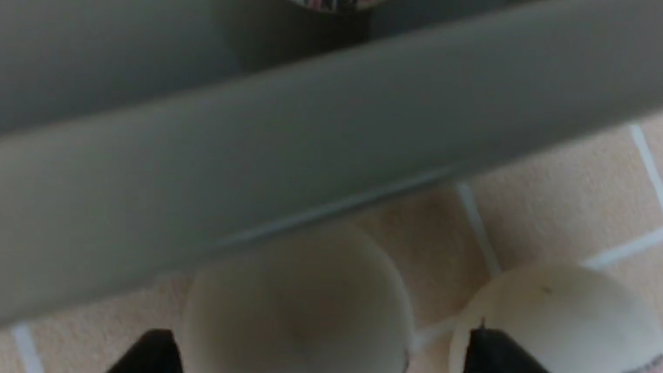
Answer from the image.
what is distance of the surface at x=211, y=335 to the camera 126 mm.
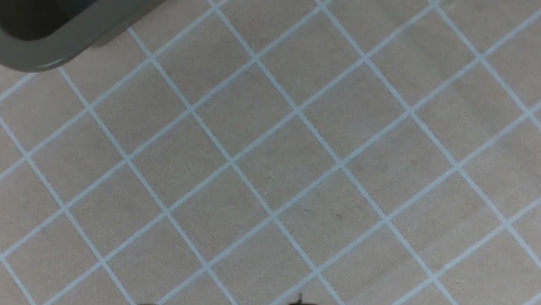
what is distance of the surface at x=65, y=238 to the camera 387 mm.
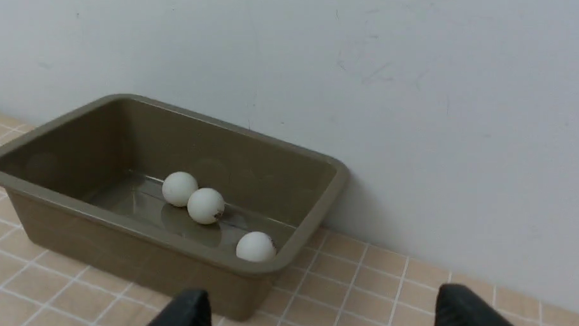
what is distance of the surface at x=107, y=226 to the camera 483 mm.
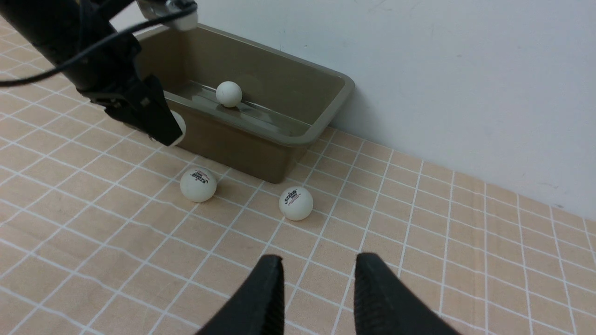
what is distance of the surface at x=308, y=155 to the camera 611 mm.
